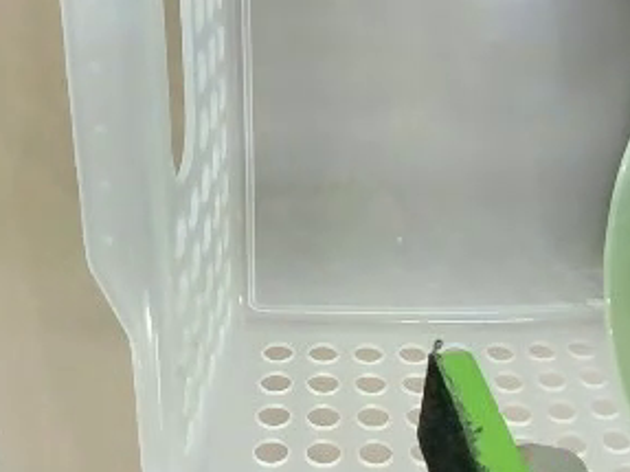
Camera distance of the surface at column 178, row 433?
6.5 inches
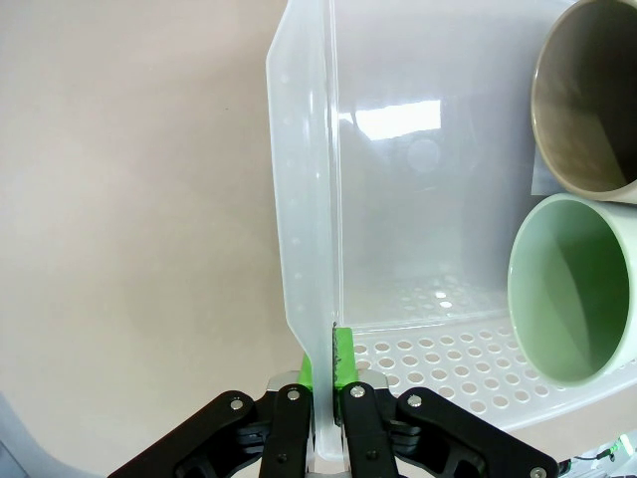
Camera distance of the surface at column 350, row 14?
6.3 inches
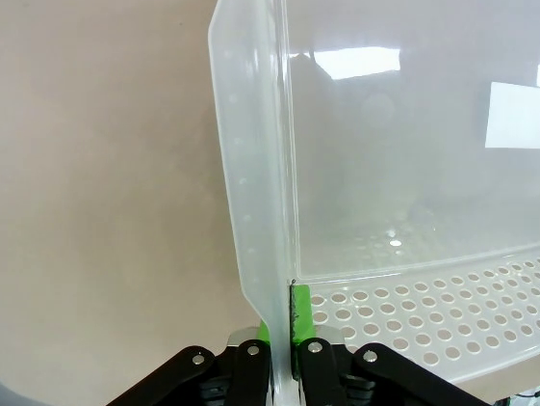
Camera distance of the surface at column 366, row 208?
7.6 inches
